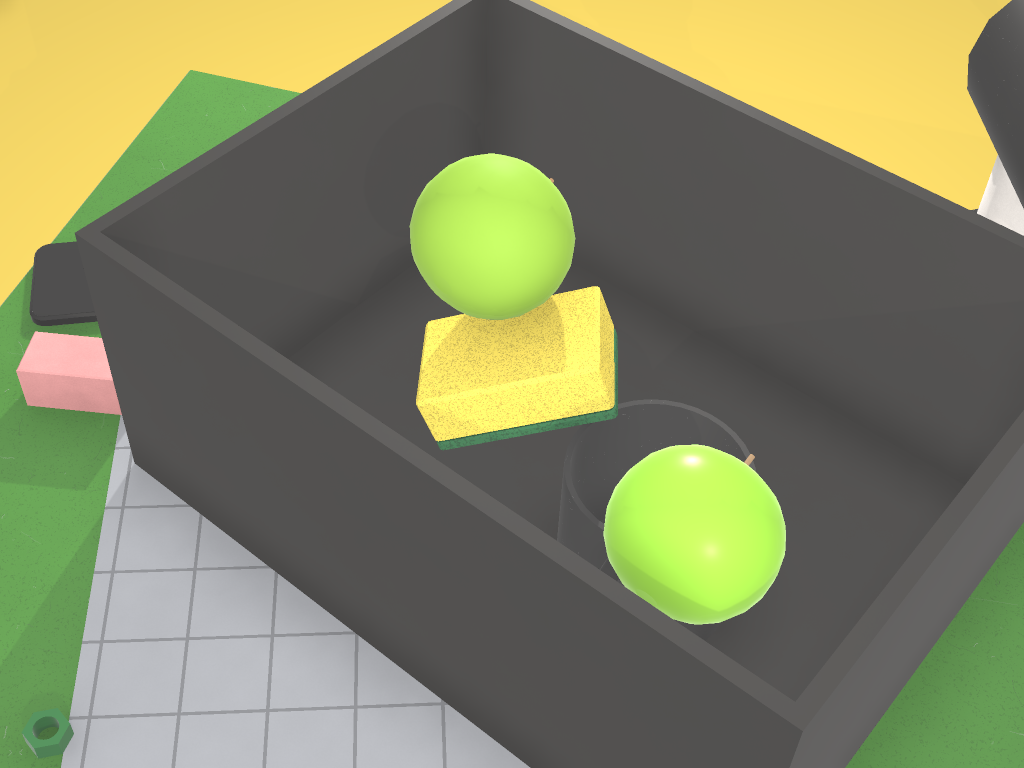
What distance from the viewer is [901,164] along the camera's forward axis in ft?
6.658

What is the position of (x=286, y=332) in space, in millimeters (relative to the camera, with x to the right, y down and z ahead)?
(-132, -30, 825)

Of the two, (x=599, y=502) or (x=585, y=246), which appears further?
(x=585, y=246)

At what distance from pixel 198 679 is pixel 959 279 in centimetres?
43.0

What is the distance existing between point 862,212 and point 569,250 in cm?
16.5

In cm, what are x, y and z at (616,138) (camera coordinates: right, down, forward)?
(6.1, -14.2, 81.4)

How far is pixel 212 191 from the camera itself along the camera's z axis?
2.332 feet

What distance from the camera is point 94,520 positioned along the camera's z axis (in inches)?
29.86

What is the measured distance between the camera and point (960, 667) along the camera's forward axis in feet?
2.339

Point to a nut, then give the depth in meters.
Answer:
[53,742], 0.657 meters

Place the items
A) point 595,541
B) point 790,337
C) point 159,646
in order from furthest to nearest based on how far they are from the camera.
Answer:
point 790,337
point 159,646
point 595,541

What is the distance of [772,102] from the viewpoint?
212.2 centimetres

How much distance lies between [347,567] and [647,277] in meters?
0.295

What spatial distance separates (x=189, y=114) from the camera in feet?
3.297

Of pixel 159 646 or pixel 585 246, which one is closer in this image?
pixel 159 646

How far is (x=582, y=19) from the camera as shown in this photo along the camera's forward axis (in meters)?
2.259

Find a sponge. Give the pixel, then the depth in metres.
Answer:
(519, 371), 0.675 metres

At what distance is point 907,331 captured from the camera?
75.3cm

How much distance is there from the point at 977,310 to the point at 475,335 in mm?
256
